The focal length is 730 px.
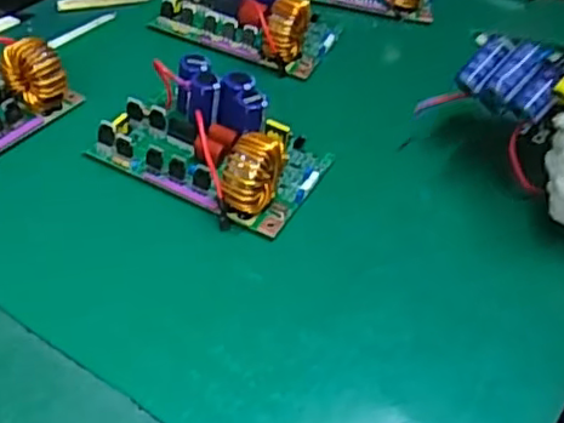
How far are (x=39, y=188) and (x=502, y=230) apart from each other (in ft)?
1.333

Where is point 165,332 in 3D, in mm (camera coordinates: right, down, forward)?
(-85, 89, 521)

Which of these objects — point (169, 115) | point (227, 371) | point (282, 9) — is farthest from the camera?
point (282, 9)

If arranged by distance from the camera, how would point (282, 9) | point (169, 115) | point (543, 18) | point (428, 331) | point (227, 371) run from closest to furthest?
1. point (227, 371)
2. point (428, 331)
3. point (169, 115)
4. point (282, 9)
5. point (543, 18)

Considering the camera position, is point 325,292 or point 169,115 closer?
point 325,292

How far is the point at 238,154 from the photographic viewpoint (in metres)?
0.590

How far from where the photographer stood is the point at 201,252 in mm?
586

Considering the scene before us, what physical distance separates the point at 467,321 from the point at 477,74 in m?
0.242

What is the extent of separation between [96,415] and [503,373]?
0.298m

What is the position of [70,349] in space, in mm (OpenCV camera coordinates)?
(-149, 97, 495)

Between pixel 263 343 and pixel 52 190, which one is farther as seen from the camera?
pixel 52 190

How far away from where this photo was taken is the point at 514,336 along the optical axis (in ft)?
1.880

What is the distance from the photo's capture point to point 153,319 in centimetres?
52.8

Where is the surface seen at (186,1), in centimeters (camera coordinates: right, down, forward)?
(-11.0, -23.6, 83.5)

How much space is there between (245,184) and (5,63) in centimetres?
26.3

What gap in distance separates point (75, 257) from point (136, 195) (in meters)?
0.084

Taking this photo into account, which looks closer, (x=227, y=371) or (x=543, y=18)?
(x=227, y=371)

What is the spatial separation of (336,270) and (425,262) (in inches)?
3.10

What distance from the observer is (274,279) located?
1.901ft

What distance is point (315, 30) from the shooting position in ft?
2.837

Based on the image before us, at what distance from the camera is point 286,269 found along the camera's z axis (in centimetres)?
59.0

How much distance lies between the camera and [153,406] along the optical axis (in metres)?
0.471

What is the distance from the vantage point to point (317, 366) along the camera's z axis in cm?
52.2
